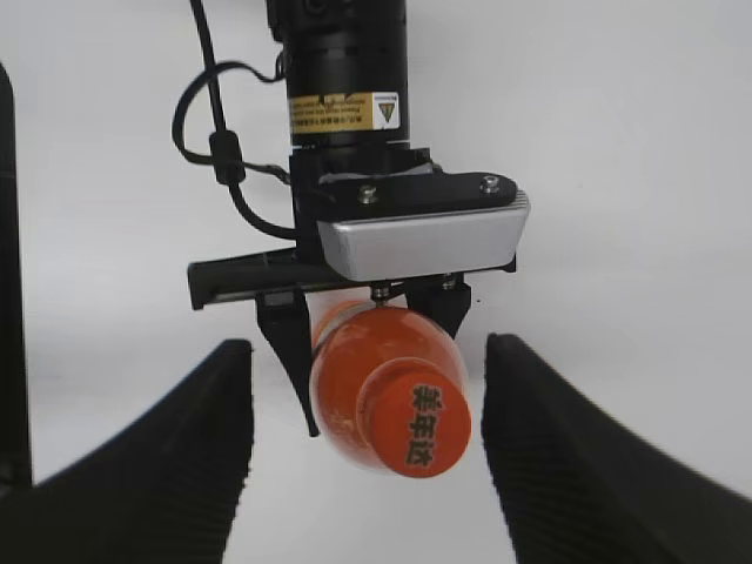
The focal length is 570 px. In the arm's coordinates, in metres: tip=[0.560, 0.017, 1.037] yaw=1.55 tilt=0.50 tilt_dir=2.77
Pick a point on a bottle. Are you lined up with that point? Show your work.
Bottle: at (390, 375)
Spot straight below the gripper: (317, 337)
Error right in the image ≈ 0.013 m
Error up in the image ≈ -0.006 m
Image right, in the arm's axes = (cos(yaw), sin(yaw)) = (cos(1.55), sin(1.55)) = (0.021, 1.000)
Image up, in the arm's axes = (-sin(yaw), cos(yaw)) = (-1.000, 0.021)
Move = error right × image right + error up × image up = 0.013 × (0.021, 1.000) + (-0.006) × (-1.000, 0.021) = (0.006, 0.013) m
Target = tip + move = (0.560, 0.017) + (0.006, 0.013) = (0.566, 0.030) m
Distance to move = √(0.006² + 0.013²) = 0.014 m
Lined up (within 0.02 m)? 0.014 < 0.02, so yes
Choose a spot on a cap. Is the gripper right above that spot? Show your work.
Cap: at (414, 411)
Spot straight below the gripper: (317, 337)
Error right in the image ≈ 0.018 m
Error up in the image ≈ -0.014 m
Image right, in the arm's axes = (cos(yaw), sin(yaw)) = (cos(1.55), sin(1.55)) = (0.021, 1.000)
Image up, in the arm's axes = (-sin(yaw), cos(yaw)) = (-1.000, 0.021)
Move = error right × image right + error up × image up = 0.018 × (0.021, 1.000) + (-0.014) × (-1.000, 0.021) = (0.014, 0.018) m
Target = tip + move = (0.560, 0.017) + (0.014, 0.018) = (0.574, 0.035) m
Distance to move = √(0.014² + 0.018²) = 0.023 m
Lined up (within 0.02 m)? 0.023 ≥ 0.02, so no
